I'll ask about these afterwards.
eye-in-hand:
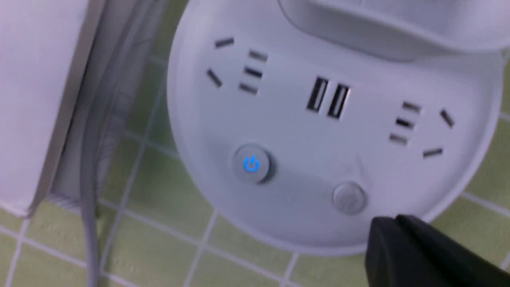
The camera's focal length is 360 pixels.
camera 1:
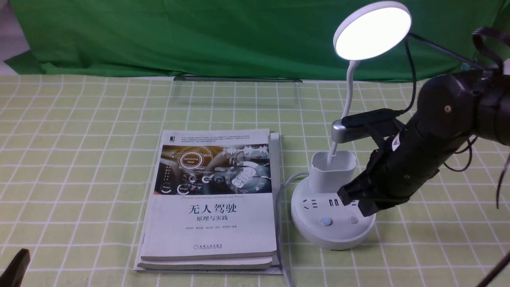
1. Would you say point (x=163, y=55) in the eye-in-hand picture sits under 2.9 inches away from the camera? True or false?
false
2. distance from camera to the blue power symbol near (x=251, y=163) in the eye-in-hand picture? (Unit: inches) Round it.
about 6 inches
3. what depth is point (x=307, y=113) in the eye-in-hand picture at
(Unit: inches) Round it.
about 6 inches
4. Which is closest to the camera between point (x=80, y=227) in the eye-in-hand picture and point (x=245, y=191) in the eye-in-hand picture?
point (x=245, y=191) in the eye-in-hand picture
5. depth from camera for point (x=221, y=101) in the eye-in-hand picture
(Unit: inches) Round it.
about 6 inches
